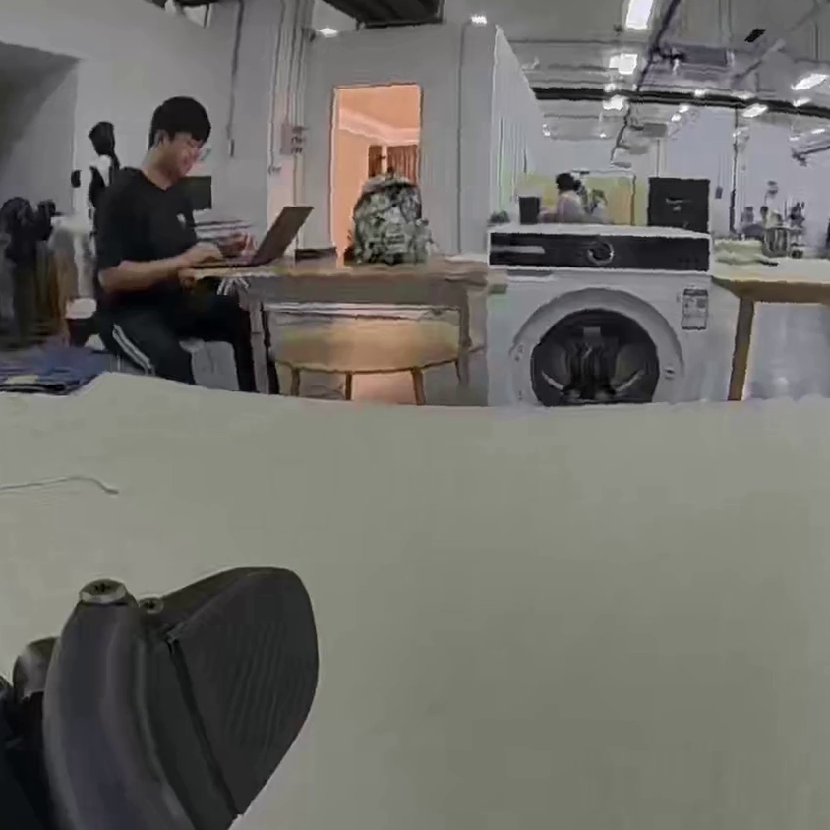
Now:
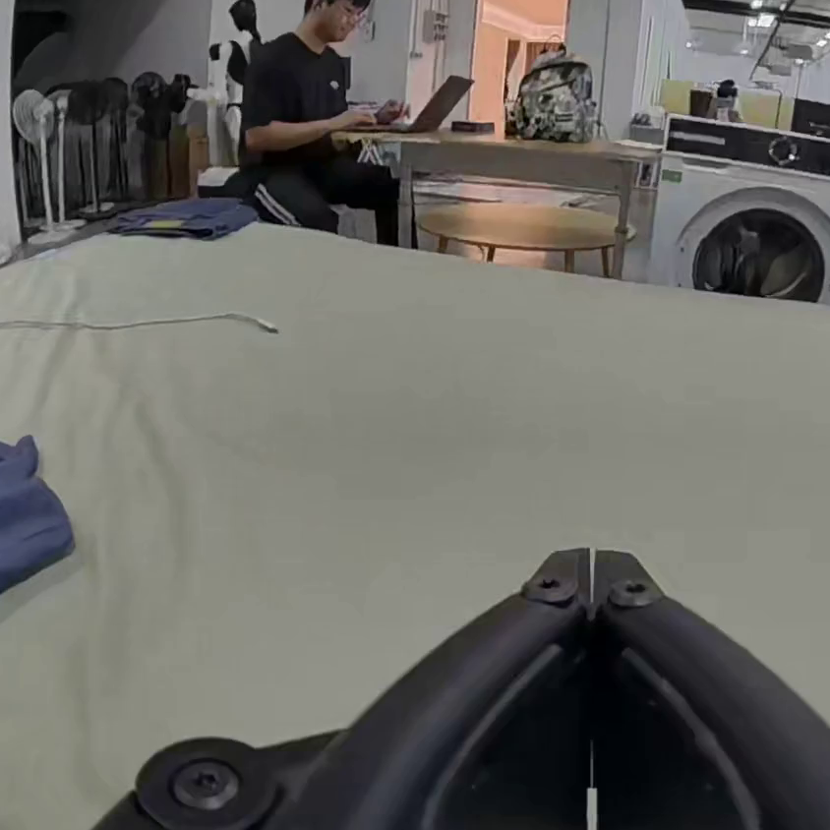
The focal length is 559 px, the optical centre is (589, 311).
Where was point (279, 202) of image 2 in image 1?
[134, 342]
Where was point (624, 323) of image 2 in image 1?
[432, 454]
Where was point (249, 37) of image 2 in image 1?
[108, 163]
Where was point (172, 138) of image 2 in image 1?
[40, 267]
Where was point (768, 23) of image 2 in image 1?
[621, 105]
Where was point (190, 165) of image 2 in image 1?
[59, 295]
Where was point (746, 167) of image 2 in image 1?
[569, 272]
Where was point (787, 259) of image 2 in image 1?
[628, 350]
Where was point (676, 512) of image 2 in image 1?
[443, 642]
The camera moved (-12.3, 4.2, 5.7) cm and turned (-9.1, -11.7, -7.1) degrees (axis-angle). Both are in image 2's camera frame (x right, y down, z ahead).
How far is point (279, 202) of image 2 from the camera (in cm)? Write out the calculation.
In image 1: (134, 342)
Lens distortion: too large to triangulate
Depth by eye: about 147.2 cm
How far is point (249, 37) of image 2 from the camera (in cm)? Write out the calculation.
In image 1: (108, 163)
Lens distortion: too large to triangulate
Depth by eye: about 302.2 cm
